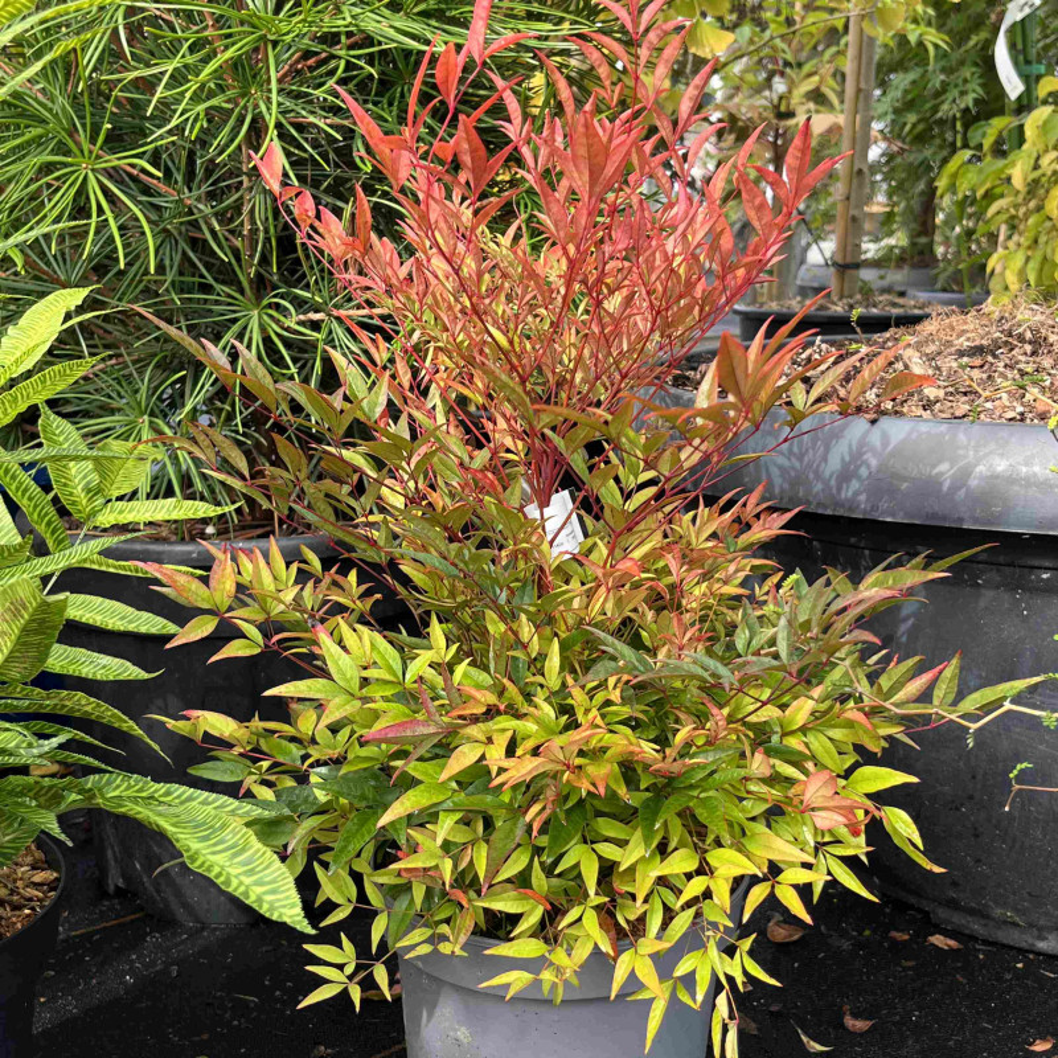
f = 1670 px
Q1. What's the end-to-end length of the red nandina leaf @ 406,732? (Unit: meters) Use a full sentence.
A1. The longest side of the red nandina leaf @ 406,732 is approximately 0.06 m.

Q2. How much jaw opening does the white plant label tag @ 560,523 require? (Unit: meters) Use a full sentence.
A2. The white plant label tag @ 560,523 measures 0.03 m across.

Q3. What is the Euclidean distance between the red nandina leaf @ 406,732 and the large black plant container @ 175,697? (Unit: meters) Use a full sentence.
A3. distance from the red nandina leaf @ 406,732 to the large black plant container @ 175,697 is roughly 0.56 m

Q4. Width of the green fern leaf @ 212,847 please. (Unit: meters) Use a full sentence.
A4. The physical width of the green fern leaf @ 212,847 comes out to 0.04 m.

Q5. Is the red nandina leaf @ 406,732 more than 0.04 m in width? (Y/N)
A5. N

